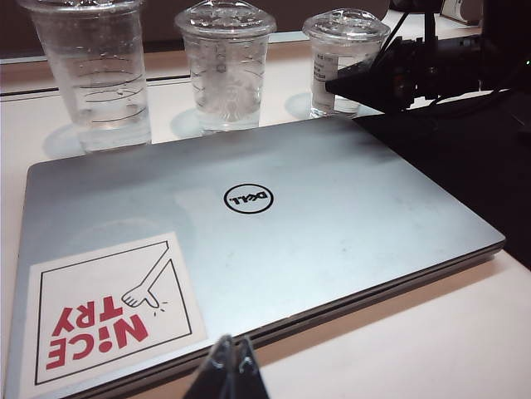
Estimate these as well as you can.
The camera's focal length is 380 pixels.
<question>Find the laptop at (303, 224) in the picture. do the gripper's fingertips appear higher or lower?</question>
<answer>The gripper's fingertips are lower in the picture.</answer>
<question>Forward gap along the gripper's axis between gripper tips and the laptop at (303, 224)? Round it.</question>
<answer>Still 17 cm.</answer>
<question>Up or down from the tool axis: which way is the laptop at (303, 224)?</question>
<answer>You'd move down.</answer>
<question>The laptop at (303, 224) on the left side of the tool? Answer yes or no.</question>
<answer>no</answer>
